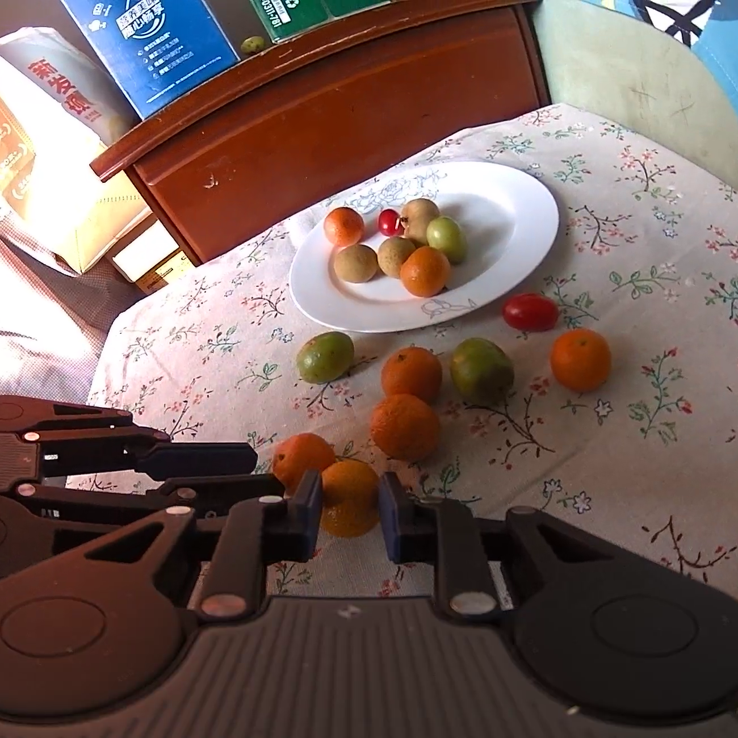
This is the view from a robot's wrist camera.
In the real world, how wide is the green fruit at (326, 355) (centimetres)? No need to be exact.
4

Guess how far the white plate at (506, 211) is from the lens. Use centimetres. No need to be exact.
27

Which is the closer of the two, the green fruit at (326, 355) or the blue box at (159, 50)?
green fruit

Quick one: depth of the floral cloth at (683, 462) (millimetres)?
136

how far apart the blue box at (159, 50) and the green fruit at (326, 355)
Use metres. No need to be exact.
0.42

